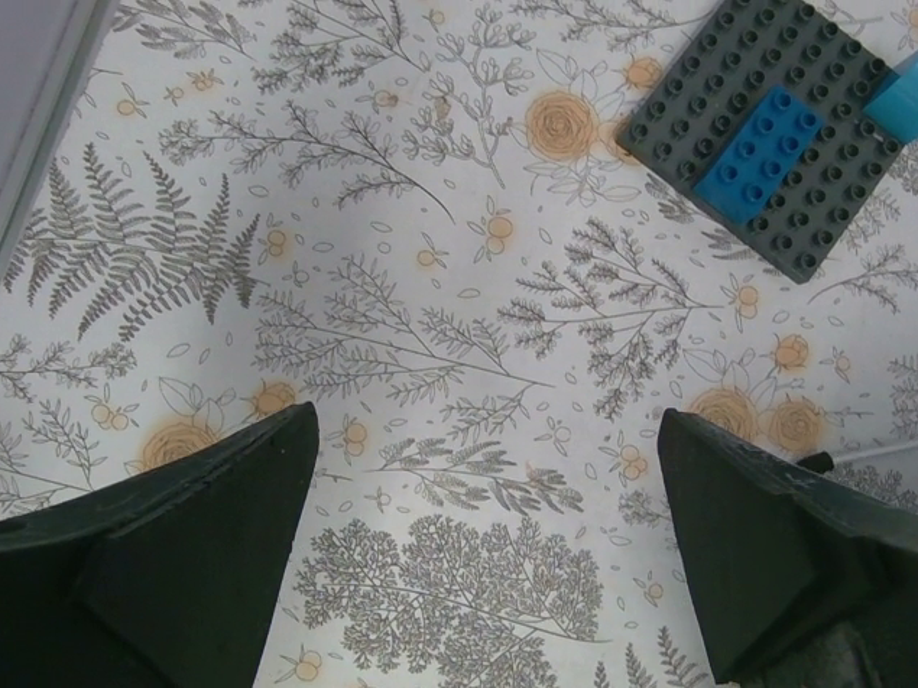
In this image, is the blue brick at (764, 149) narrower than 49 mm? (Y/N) Y.
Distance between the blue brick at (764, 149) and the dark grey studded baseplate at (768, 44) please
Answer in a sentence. The dark grey studded baseplate at (768, 44) lies at a distance from the blue brick at (764, 149) of about 72 mm.
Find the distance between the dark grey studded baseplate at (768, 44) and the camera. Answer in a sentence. The image puts the dark grey studded baseplate at (768, 44) at a depth of 337 mm.
